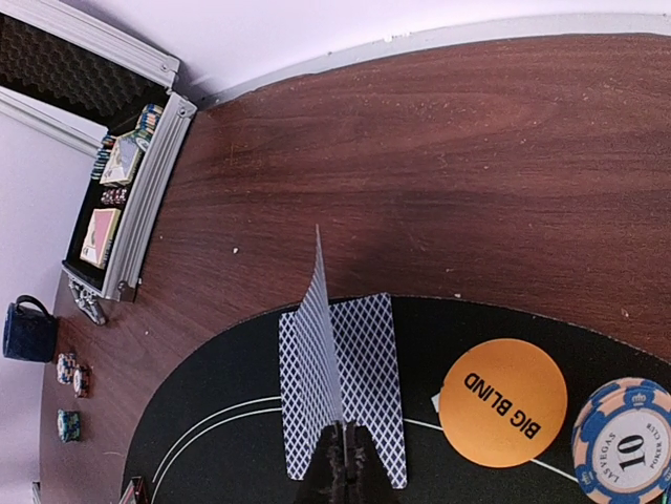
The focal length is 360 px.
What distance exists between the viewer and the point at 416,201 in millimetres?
163

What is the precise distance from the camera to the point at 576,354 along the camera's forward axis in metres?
0.105

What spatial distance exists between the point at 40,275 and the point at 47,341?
164mm

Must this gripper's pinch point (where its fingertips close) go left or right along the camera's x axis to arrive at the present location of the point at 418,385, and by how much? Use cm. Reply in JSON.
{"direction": "right", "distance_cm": 3.0}

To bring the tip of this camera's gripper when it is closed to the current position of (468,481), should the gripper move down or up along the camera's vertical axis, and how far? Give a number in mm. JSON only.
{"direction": "down", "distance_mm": 35}

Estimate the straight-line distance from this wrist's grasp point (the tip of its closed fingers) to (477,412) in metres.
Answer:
0.055

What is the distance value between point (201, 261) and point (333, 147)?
4.87 inches

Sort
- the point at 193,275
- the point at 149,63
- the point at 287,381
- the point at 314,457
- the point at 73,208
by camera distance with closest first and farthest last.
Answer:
the point at 314,457, the point at 287,381, the point at 193,275, the point at 149,63, the point at 73,208

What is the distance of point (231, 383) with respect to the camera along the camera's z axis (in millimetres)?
190

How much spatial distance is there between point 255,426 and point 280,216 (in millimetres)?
121

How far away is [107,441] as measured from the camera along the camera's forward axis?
0.873 ft

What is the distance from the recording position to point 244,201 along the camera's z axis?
0.233 m

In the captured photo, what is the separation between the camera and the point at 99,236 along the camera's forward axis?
0.324m

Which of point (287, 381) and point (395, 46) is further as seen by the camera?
point (395, 46)

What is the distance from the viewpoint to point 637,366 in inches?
3.56

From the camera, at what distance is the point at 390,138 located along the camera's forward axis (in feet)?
0.595

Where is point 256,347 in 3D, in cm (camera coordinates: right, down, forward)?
(-4.6, 5.4, 18.7)

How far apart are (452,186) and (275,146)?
13.0 cm

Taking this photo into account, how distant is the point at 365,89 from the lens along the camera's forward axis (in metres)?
0.203

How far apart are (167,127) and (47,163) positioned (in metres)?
0.433

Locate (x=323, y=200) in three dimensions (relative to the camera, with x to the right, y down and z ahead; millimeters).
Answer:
(-9, -27, 194)

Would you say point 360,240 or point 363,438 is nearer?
point 363,438

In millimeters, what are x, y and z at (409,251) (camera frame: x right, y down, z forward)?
(31, 1, 158)

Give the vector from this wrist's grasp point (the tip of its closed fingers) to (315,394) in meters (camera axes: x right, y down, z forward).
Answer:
(-0.013, 0.012, 0.063)

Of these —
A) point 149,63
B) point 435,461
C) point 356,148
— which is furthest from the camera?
point 149,63

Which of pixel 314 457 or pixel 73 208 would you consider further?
pixel 73 208
